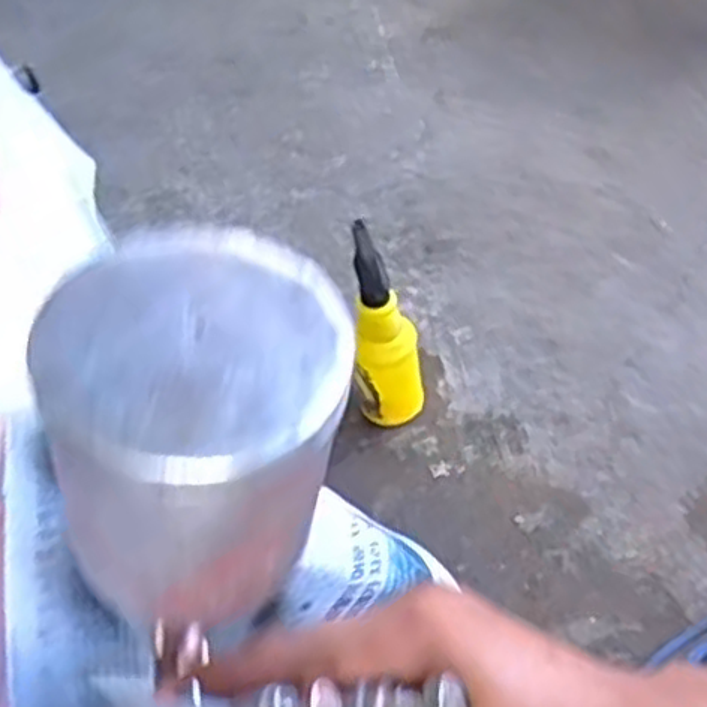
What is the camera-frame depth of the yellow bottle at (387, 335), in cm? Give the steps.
Edges: (362, 218), (385, 427)
Real span across the line of sight ≈ 22.6 cm
Span in pixels = √((385 - 362)² + (427 - 218)²) = 210 px
Focal length ≈ 920 px
Depth = focal length × real span / span in pixels = 920 × 22.6 / 210 = 99.0 cm
